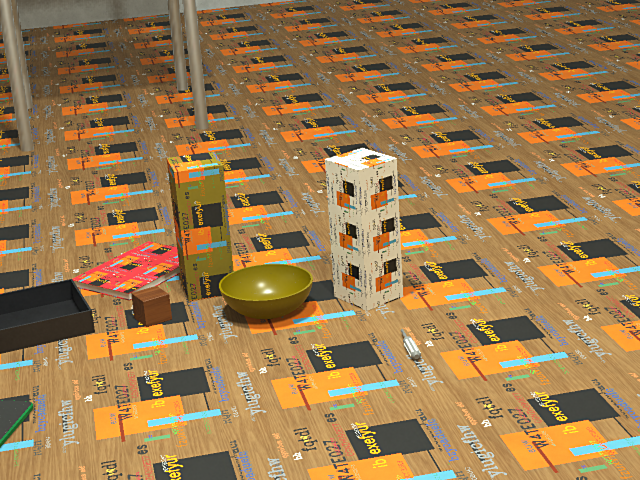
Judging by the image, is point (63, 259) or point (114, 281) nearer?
point (114, 281)

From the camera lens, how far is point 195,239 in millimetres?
1816

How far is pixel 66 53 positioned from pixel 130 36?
0.246 m

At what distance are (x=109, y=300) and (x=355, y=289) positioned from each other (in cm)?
38.0

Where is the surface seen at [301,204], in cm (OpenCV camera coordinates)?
(-3.3, -6.3, 222.0)

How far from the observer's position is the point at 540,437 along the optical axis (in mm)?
1414

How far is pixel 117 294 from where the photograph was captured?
187.8 cm

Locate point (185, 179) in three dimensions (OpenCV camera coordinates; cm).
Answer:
(-19.3, -8.7, 178.1)

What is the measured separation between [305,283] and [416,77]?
1343 mm

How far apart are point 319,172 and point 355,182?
68.2cm

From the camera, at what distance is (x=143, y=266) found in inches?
77.07

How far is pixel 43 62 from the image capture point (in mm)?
3499

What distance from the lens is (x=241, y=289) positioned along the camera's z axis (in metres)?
1.824

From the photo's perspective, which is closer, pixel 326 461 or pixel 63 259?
pixel 326 461

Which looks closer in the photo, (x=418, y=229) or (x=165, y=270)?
(x=165, y=270)

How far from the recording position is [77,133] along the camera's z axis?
109.03 inches

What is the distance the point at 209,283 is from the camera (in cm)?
184.4

